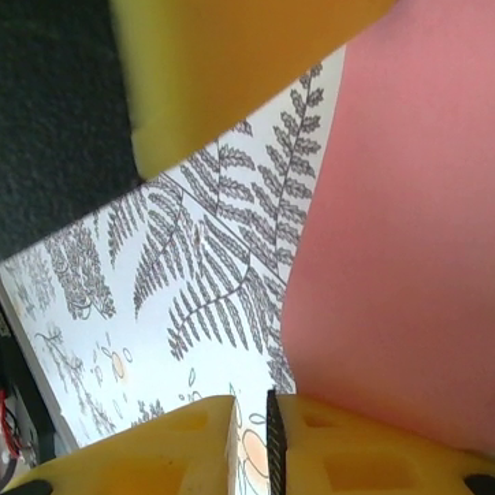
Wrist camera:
(1) How close are the fingertips to the pink sheet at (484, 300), distance-wise, in mm? Format: JSON
Solution: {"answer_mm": 48}
